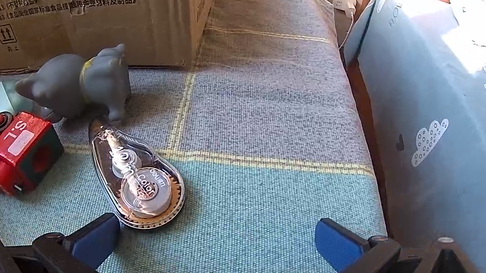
1. To drag the correction tape dispenser away from the centre of the photo, which way should it be pulled, right or left?
Left.
2. If the photo were rotated 180 degrees, which side would the correction tape dispenser end up on, right or left?
Right.
